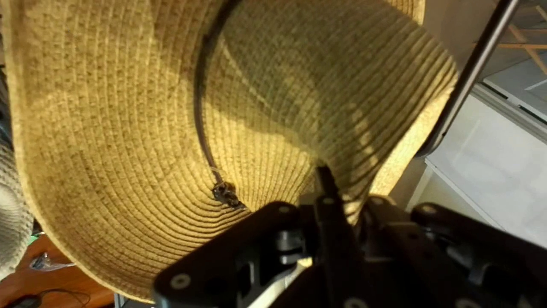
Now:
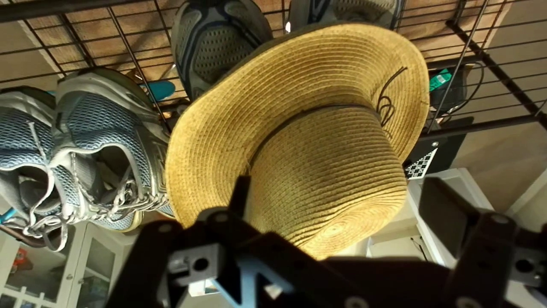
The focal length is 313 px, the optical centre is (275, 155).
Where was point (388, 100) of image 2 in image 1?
out of view
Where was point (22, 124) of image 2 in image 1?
out of view
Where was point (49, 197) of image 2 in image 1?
out of view
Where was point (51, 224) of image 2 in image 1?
out of view
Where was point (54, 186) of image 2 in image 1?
out of view
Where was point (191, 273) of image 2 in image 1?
on the gripper
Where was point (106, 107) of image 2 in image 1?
out of view
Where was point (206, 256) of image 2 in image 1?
on the gripper
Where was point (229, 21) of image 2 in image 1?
out of view
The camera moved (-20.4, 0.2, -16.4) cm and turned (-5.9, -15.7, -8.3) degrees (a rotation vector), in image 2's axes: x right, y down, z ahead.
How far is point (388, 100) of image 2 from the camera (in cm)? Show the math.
In image 1: out of view, so can't triangulate
Depth by eye ~ 32.8 cm
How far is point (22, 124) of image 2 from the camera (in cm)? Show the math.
In image 1: out of view, so can't triangulate
Depth by eye ~ 30.7 cm
